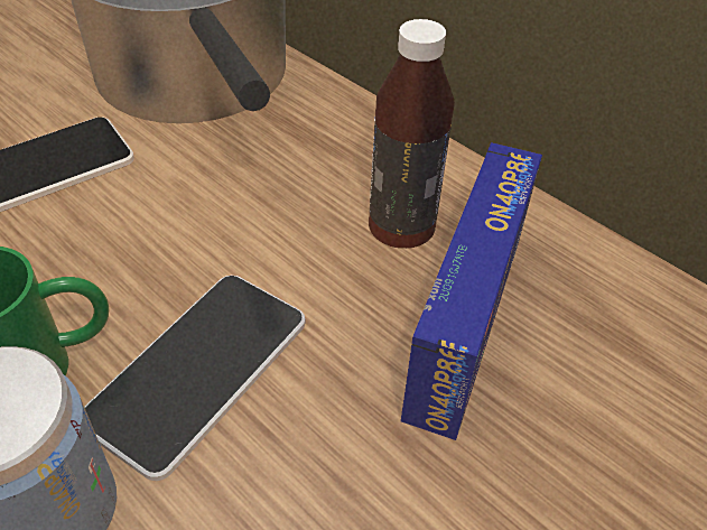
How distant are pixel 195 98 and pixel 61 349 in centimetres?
28.4

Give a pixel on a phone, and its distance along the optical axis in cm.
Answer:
(34, 168), 64.0 cm

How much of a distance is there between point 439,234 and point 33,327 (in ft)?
1.030

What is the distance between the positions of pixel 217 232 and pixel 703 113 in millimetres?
530

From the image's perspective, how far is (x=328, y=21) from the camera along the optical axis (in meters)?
1.147

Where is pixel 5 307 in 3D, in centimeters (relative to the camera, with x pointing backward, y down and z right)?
(-50.3, 2.9, -23.6)

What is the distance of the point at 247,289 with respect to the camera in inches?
21.80

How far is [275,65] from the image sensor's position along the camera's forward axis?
0.726 metres

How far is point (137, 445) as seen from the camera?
0.464m

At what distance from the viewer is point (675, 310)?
0.564m

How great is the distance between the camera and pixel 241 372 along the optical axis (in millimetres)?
503

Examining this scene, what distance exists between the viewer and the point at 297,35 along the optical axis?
3.998 ft

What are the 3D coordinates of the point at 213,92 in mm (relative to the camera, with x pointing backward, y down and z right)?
(-685, -158, -128)

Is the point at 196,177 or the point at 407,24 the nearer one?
the point at 407,24

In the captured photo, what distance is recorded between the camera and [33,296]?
44.8 cm

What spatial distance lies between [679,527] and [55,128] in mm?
597

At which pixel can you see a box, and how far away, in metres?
[467,293], 0.447 metres
